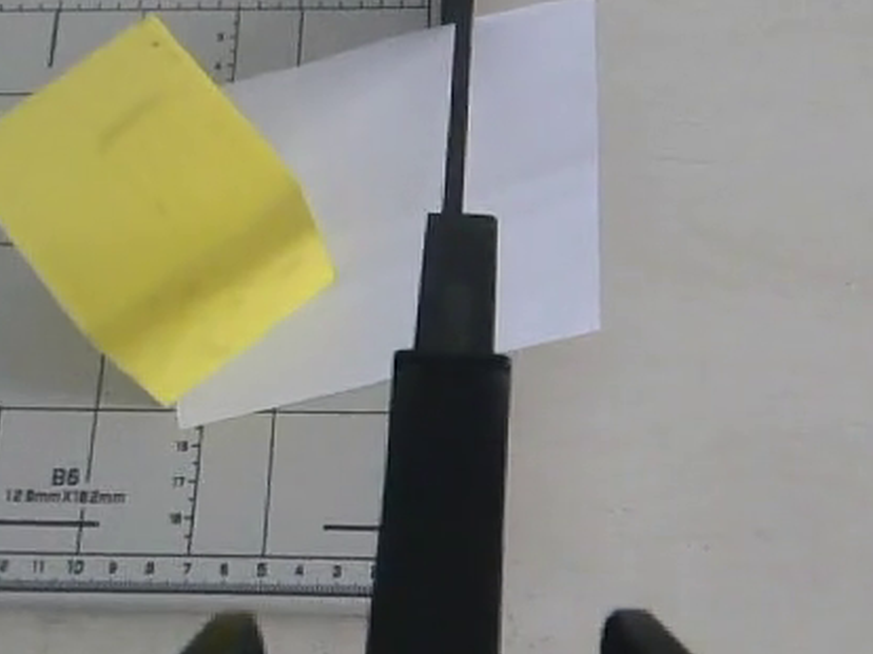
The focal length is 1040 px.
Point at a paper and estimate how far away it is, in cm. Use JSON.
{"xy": [148, 203], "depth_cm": 24.2}
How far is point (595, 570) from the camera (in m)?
0.309
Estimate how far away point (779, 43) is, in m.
0.355
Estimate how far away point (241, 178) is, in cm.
24.3
